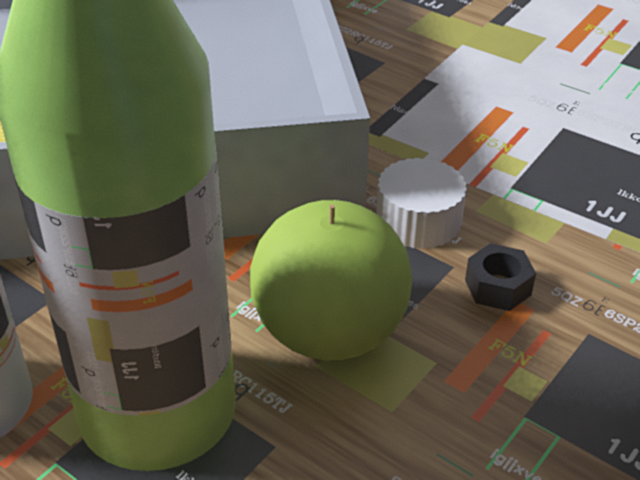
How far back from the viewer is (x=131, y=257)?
354mm

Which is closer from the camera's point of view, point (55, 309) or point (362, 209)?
point (55, 309)

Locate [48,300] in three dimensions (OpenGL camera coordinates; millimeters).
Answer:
(-110, -24, -391)

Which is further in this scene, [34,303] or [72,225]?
[34,303]

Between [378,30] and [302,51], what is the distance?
0.069 m

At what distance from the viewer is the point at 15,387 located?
44.8 centimetres

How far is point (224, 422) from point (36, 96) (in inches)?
7.67

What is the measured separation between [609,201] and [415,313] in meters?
0.157

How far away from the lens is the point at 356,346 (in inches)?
18.04

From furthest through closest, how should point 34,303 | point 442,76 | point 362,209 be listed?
1. point 442,76
2. point 34,303
3. point 362,209

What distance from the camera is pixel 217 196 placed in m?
0.378

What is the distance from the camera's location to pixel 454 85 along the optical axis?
0.684 metres

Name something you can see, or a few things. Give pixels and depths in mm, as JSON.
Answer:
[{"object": "cap", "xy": [422, 201], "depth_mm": 543}]

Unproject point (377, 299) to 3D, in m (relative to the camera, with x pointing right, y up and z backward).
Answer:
(0.027, -0.028, -0.448)

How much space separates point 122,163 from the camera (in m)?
0.326

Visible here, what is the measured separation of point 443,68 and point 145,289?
1.300ft

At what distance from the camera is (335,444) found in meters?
0.451

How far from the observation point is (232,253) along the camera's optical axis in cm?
55.0
